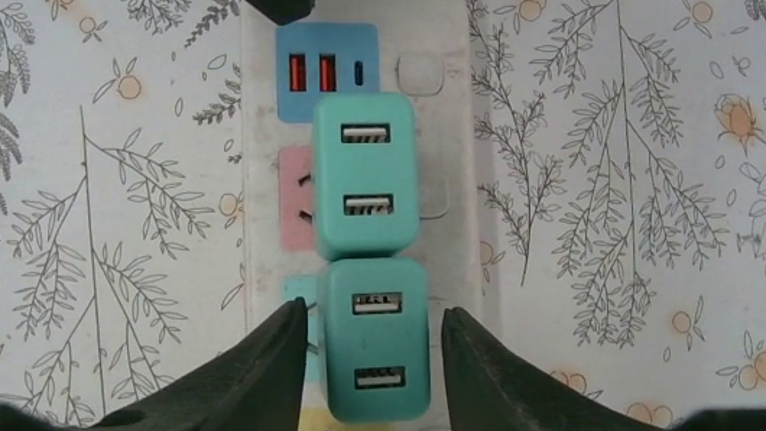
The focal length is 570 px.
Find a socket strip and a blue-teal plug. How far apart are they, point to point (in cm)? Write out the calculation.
Socket strip: pixel (424, 26), depth ≈ 19.3 cm
Blue-teal plug: pixel (372, 301), depth ≈ 13.9 cm
Difference across the image ≈ 9.0 cm
Depth difference = 19.3 - 13.9 = 5.4 cm
Total distance = √(difference across the image² + depth difference²) = √(9.0² + 5.4²) = 10.5 cm
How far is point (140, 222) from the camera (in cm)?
20.6
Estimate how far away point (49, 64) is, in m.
0.206
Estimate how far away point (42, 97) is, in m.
0.205
